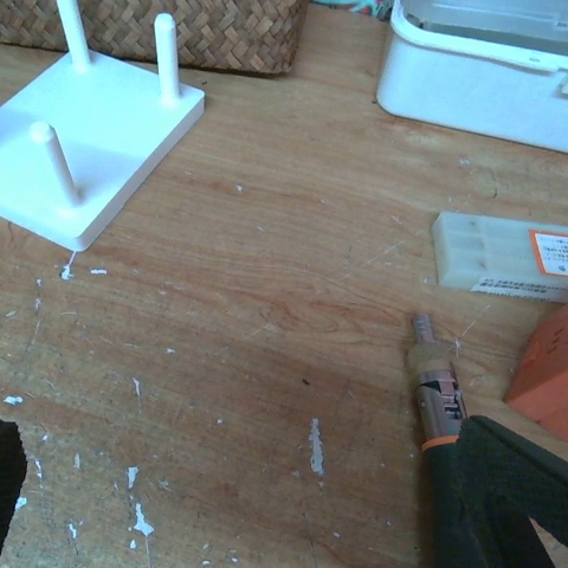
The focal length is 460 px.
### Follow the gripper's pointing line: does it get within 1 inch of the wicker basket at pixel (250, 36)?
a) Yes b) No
b)

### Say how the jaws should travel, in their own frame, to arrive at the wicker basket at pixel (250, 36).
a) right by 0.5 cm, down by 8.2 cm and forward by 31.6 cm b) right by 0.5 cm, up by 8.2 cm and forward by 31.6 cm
b)

